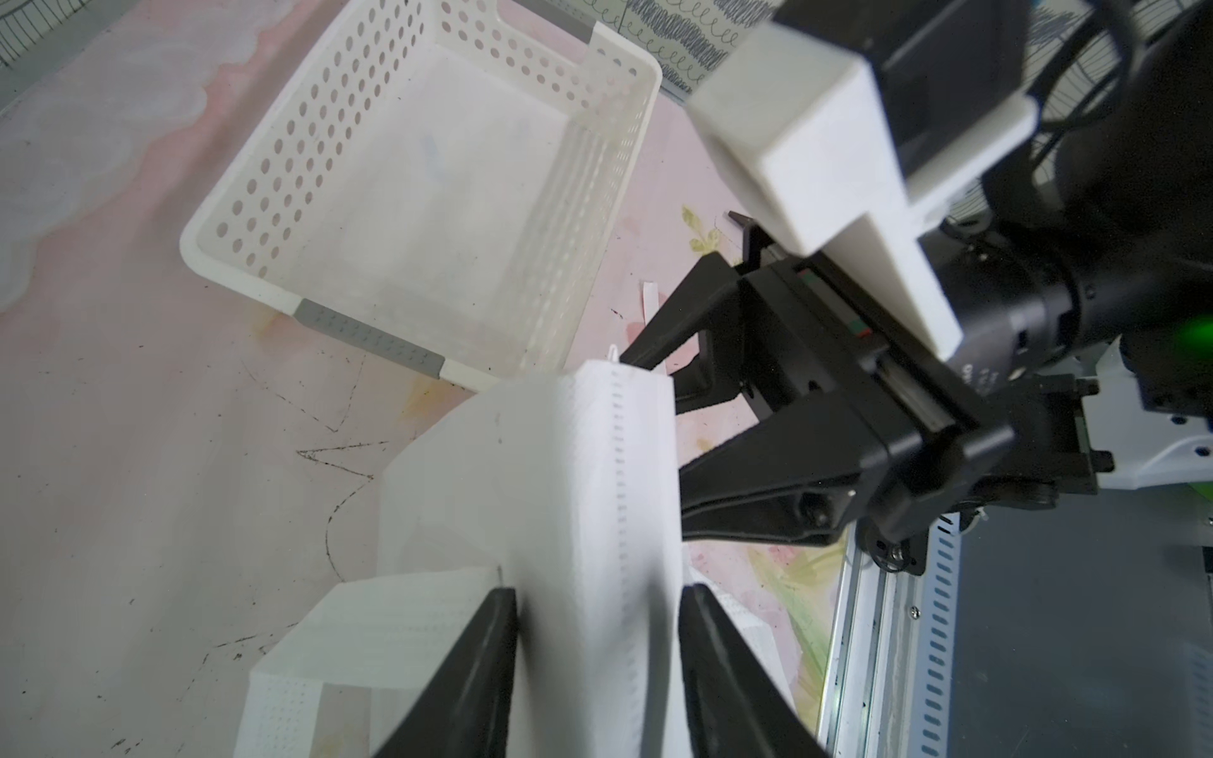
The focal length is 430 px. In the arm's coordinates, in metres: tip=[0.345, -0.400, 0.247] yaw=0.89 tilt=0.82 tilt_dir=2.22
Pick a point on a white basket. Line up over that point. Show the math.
White basket: at (410, 206)
Spot straight below the gripper: (598, 609)
Offset right in the picture: about -0.101 m
Offset up in the picture: about 0.242 m
Picture right, in the arm's axes = (cos(yaw), sin(yaw)) = (cos(0.89), sin(0.89)) = (0.629, 0.777)
Picture up, in the arm's axes = (-sin(yaw), cos(yaw)) = (-0.777, 0.629)
Move = offset right * picture right + offset up * picture up = -0.101 * (0.629, 0.777) + 0.242 * (-0.777, 0.629) = (-0.252, 0.074) m
Target = tip + move = (0.345, -0.400) + (-0.252, 0.074) = (0.093, -0.326) m
Distance to move = sqrt((-0.252)^2 + 0.074^2) = 0.263 m
Lined up already (within 0.02 m)? 0.263 >= 0.02, so no
